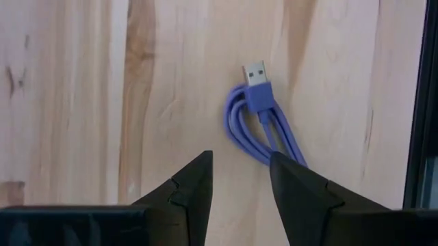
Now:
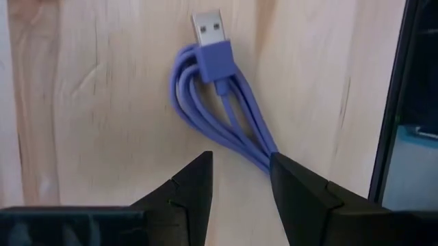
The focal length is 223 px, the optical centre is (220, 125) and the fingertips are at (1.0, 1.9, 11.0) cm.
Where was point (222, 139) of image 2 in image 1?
[261, 156]
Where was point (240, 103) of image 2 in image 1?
[277, 129]
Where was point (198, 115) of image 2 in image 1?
[244, 137]
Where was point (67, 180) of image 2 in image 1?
[146, 184]
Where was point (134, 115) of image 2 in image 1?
[196, 136]
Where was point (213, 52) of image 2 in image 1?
[257, 90]
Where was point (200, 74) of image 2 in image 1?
[247, 107]
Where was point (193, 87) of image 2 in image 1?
[241, 116]
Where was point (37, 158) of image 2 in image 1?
[129, 167]
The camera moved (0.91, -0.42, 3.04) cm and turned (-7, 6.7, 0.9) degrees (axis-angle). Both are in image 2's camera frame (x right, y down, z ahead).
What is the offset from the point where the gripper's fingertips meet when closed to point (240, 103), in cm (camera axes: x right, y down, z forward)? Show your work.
Match in image 1: (277, 129)
Lens distortion: small
Corrected for the turn = (277, 129) rotated by (7, -6.7, -0.9) degrees = (250, 101)
Disparity in x = 250 - 240 = 10 px
Pixels from centre = 250 - 220 = 30 px
Depth = (focal length · move right - pixels from centre · move ahead) / disparity = (223 · 0.91 - 30 · 3.04) / 10 = (202.93 - 91.2) / 10 = 111.73 / 10 = 11.2 cm
Right of the camera = (x - centre x) · depth / focal length = (240 - 220) · 11.2 / 223 = 1.0 cm
Down from the camera = (y - centre y) · depth / focal length = (103 - 125) · 11.2 / 223 = -1.1 cm
Offset = (right, down, depth) - fingertips = (1.0, -1.1, 11.2) - (1.0, 1.9, 11.0) = (0.0, -3.0, 0.2) cm
Between the fingers? no
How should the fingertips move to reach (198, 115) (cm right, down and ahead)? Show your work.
Match in image 1: (244, 137)
Lens distortion: small
Corrected for the turn = (244, 137) rotated by (7, -6.7, -0.9) degrees = (218, 110)
Disparity in x = 218 - 198 = 20 px
Pixels from centre = 218 - 220 = -2 px
Depth = (focal length · move right - pixels from centre · move ahead) / disparity = (223 · 0.91 - (-2) · 3.04) / 20 = (202.93 - (-6.08)) / 20 = 209.01 / 20 = 10.5 cm
Right of the camera = (x - centre x) · depth / focal length = (198 - 220) · 10.5 / 223 = -1.0 cm
Down from the camera = (y - centre y) · depth / focal length = (115 - 125) · 10.5 / 223 = -0.5 cm
Offset = (right, down, depth) - fingertips = (-1.0, -0.5, 10.5) - (1.0, 1.9, 11.0) = (-2.0, -2.4, -0.5) cm
Between the fingers? no
